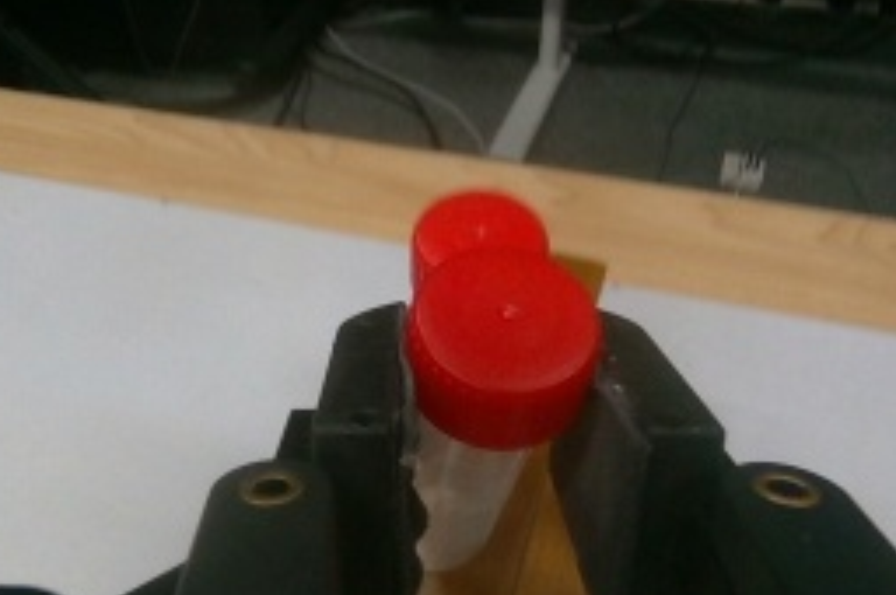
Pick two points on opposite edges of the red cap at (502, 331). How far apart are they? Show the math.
Actual size ≈ 2.3 cm
Edges: (502, 250), (502, 446)
Size in the image = 446 - 250 = 196 px
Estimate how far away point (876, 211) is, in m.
1.327
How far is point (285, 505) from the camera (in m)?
0.067
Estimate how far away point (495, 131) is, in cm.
155.0
